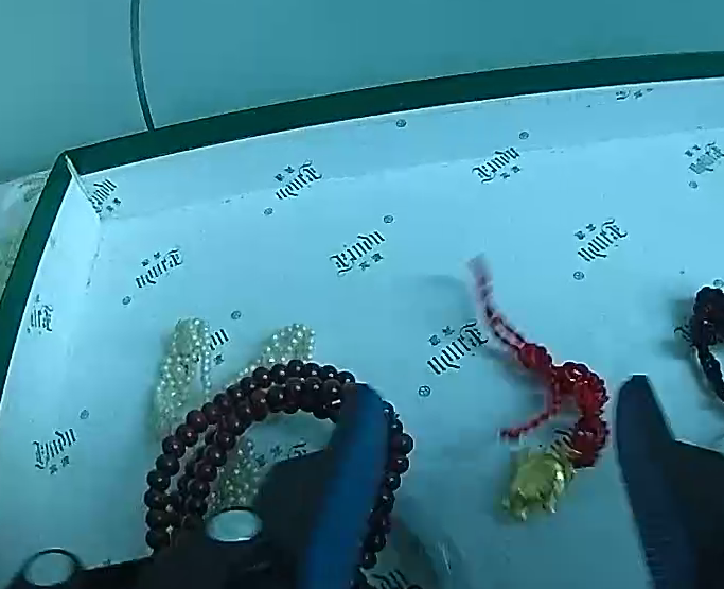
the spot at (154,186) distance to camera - 229 millimetres.
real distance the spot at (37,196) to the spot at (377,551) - 217 millimetres.
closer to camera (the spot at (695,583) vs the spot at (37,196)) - The spot at (695,583).
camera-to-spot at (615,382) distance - 166 millimetres.
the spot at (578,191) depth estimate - 209 millimetres.
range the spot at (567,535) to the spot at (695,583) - 81 millimetres.
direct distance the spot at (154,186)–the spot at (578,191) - 152 millimetres.
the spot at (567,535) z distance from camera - 144 millimetres.
